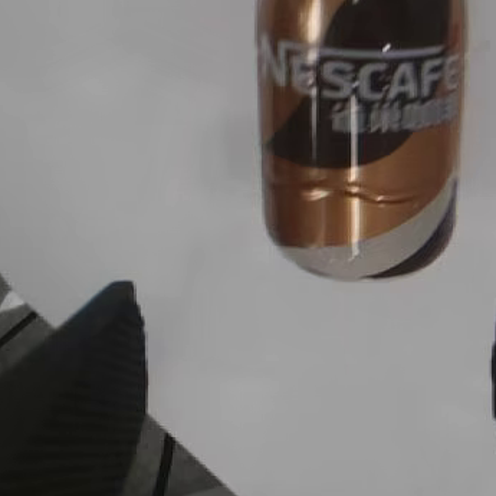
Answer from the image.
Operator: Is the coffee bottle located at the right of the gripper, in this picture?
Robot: Yes.
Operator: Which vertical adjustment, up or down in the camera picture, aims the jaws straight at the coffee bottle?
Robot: Up.
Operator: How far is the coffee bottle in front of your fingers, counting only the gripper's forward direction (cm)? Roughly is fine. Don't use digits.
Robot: Six centimetres.
